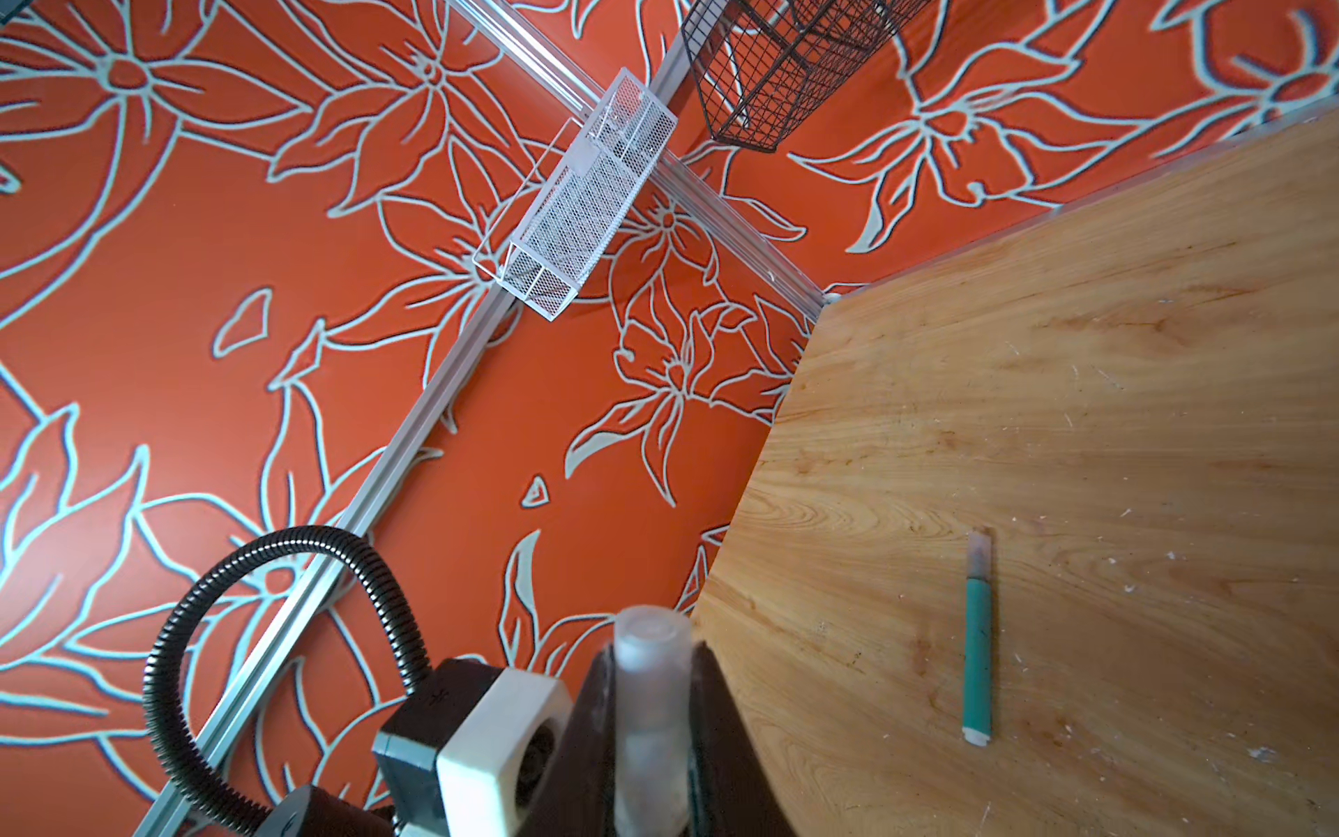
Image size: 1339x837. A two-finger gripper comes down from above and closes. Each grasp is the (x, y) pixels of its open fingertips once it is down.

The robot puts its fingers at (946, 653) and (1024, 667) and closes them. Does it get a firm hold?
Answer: Yes

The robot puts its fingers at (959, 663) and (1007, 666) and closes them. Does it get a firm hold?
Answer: Yes

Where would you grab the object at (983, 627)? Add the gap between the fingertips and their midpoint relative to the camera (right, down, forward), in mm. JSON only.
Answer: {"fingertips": [[958, 628], [1009, 632]], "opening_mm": 34, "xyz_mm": [232, 149, 330]}

